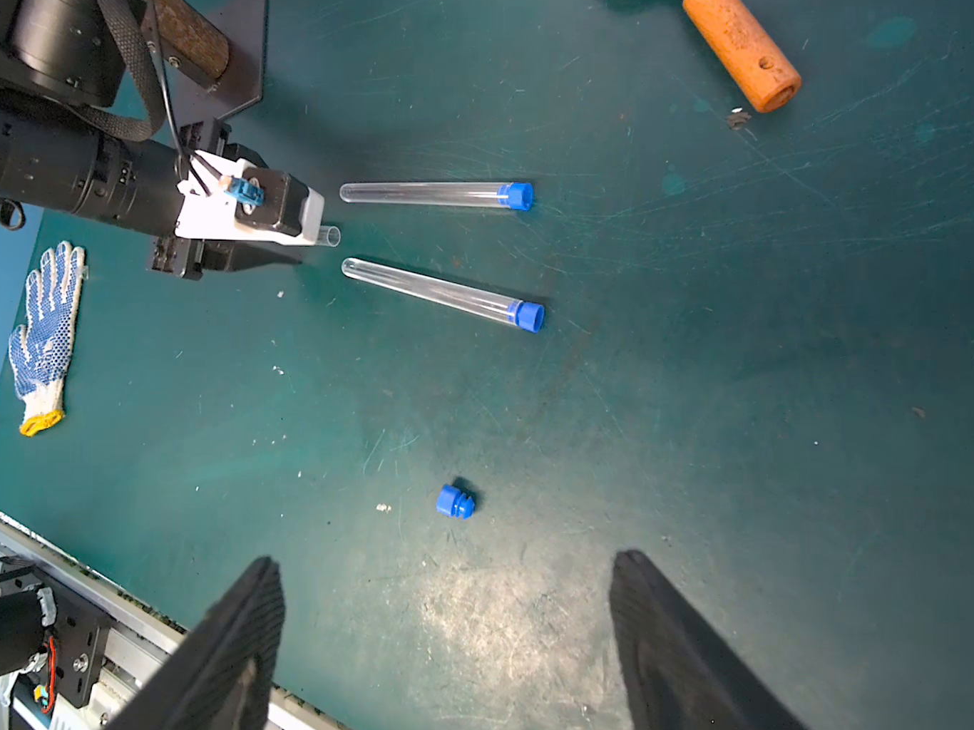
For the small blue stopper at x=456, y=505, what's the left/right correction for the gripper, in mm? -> That's 11 millimetres right.
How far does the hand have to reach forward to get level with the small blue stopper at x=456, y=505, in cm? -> About 15.0 centimetres along the axis.
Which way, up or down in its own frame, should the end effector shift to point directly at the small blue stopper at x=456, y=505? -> It's down in the gripper's frame.
